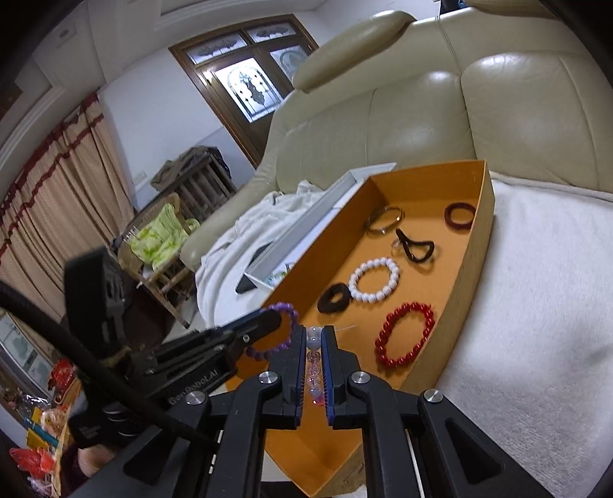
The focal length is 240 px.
Could you estimate how far the point at [295, 269] is from the camera? Write numbers in words. two hundred ninety-nine millimetres
quick check: the green cushion seen at [161, 238] or the point at [487, 322] closer to cam? the point at [487, 322]
Camera-to-slatted wooden crate seen at [199, 179] range? Write numbers in words. one thousand seven hundred eighty-nine millimetres
What is the range offset of the point at [267, 112] behind the point at [255, 257]? Write numbers in words. two thousand ninety-three millimetres
Distance of the slatted wooden crate seen at [199, 179] relative to the point at [487, 322]? Write numbers in words. two thousand one hundred forty-two millimetres
Could you estimate how far the point at [179, 104] is from the camera? Write numbers in words. one thousand nine hundred fifty-five millimetres
